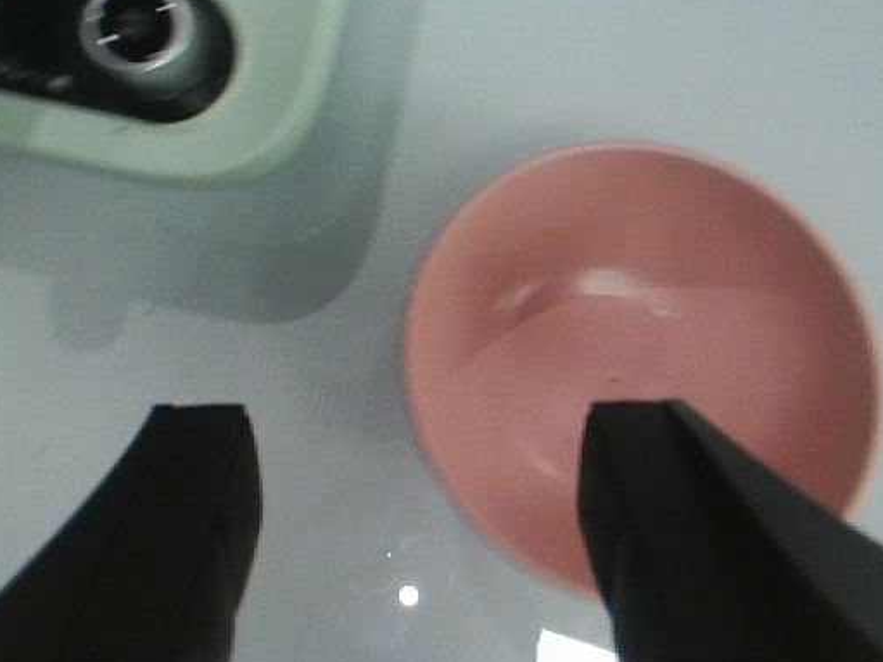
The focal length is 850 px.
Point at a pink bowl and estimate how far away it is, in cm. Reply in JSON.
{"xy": [614, 270], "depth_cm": 29.6}
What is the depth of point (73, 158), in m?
0.28
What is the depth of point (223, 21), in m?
0.27
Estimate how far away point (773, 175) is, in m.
0.31
